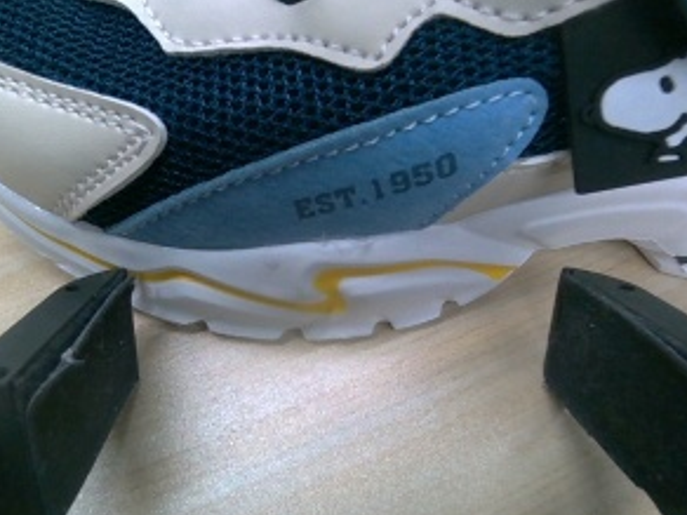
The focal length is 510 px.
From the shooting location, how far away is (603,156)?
0.235ft

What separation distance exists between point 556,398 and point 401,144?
2.46 inches

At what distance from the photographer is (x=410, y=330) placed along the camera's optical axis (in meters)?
0.11

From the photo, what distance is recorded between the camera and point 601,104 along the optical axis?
6.8cm

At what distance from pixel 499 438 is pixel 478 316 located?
0.03m

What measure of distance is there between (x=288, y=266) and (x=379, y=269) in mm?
16

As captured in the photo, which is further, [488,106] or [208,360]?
[208,360]

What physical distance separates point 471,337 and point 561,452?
2.6 cm

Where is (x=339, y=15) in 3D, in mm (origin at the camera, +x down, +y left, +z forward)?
(-33, 1, 71)

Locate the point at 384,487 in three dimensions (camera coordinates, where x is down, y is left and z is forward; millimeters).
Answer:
(42, -7, 93)

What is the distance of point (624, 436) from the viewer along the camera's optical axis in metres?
0.08

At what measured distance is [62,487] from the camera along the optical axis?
0.06m

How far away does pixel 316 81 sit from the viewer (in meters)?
0.07

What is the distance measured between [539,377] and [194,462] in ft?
0.23

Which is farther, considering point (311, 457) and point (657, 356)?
point (311, 457)

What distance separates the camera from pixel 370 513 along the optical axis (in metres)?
0.09

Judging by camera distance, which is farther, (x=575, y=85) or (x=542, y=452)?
(x=542, y=452)

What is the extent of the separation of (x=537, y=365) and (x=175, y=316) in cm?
7.4

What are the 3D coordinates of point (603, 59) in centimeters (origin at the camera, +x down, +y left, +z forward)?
(-2.5, -3.2, 6.7)

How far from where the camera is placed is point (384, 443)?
96 millimetres

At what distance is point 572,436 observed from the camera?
10.1 cm
